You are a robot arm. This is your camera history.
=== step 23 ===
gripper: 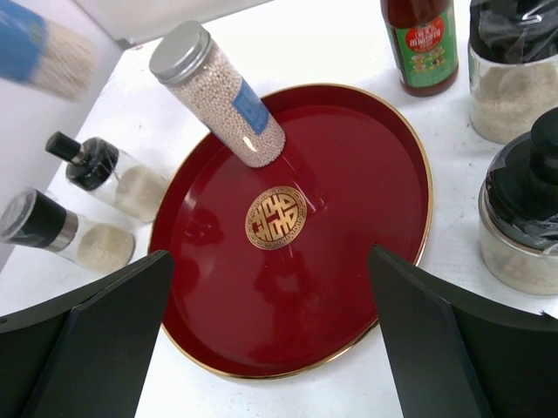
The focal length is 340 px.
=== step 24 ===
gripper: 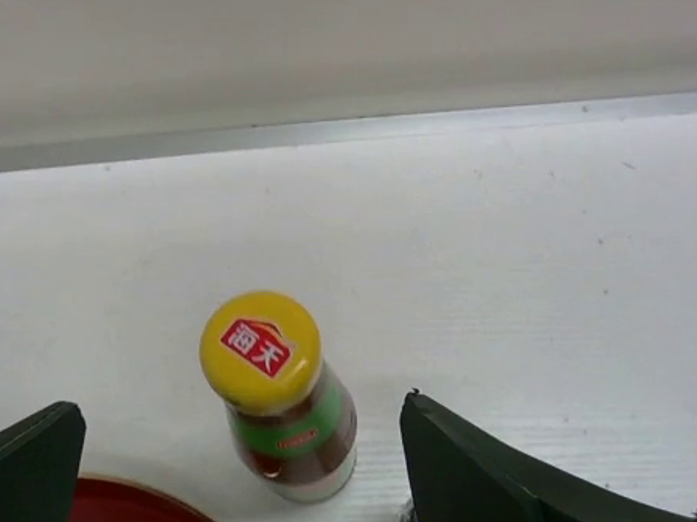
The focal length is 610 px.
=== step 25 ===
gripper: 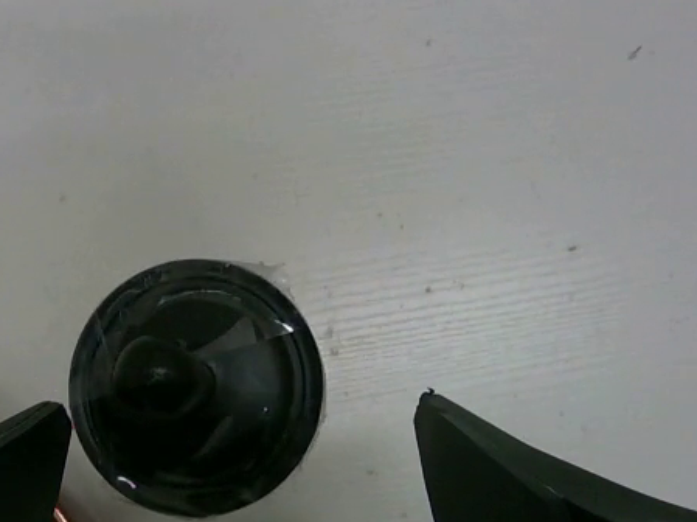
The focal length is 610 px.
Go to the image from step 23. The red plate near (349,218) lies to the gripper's right.
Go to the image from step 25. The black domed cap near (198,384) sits 0.04 m from the gripper's fingertips.
